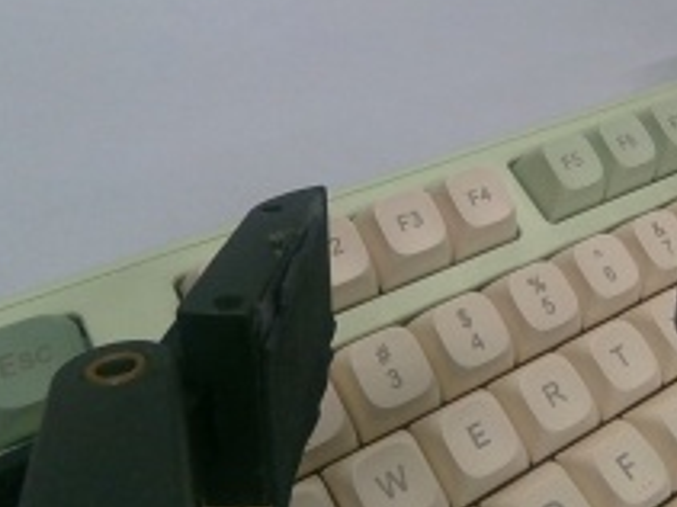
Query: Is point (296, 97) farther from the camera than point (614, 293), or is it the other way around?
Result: point (296, 97)
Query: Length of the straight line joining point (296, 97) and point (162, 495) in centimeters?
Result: roughly 18.1 centimetres
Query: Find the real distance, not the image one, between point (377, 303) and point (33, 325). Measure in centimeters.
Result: roughly 6.3 centimetres
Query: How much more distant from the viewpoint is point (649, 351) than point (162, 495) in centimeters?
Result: roughly 8.8 centimetres
